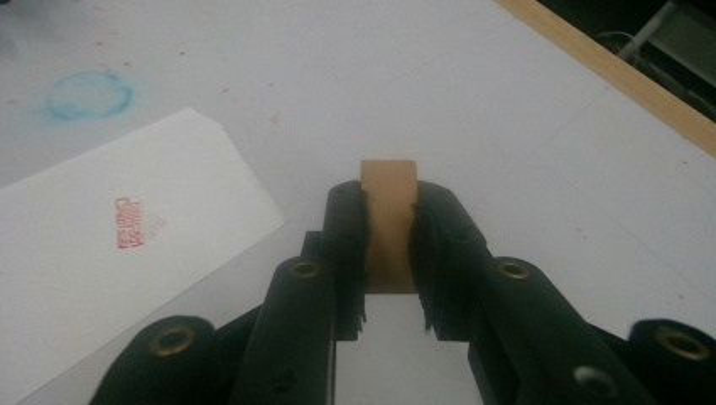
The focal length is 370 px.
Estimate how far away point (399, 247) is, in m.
0.097
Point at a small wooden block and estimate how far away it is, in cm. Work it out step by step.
Position in the image: (389, 221)
Edges: (389, 161), (389, 292)
Span in the image = 292 - 161 = 131 px
Actual span ≈ 3.7 cm
Depth = focal length · actual span / span in the image = 370 · 3.7 / 131 = 10.5 cm
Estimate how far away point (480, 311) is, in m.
0.069
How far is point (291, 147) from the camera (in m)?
0.249
